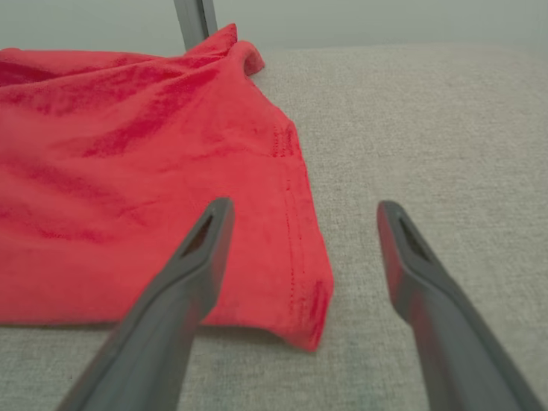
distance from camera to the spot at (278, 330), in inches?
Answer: 5.4
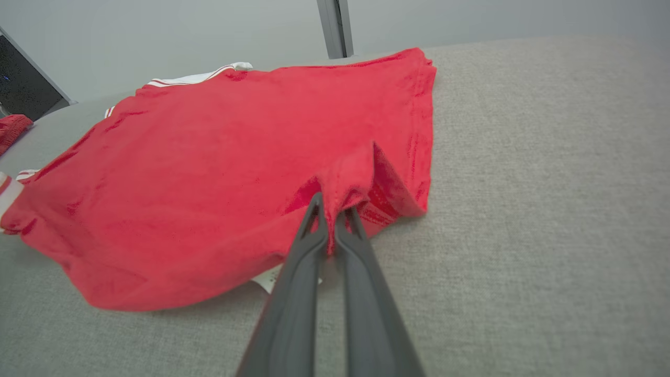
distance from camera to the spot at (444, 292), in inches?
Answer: 5.0
